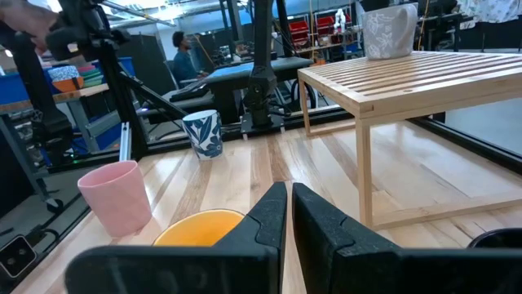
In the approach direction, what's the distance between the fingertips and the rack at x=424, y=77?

0.244 m

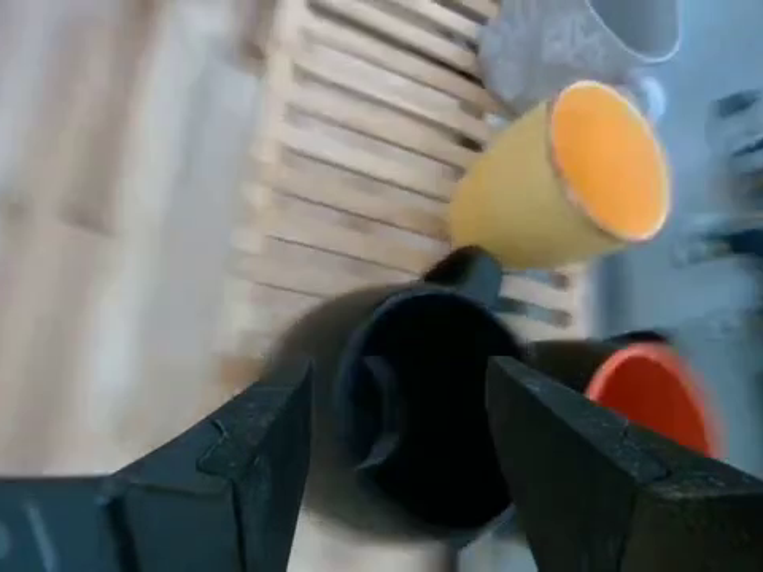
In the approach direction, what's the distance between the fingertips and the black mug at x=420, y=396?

0.106 m

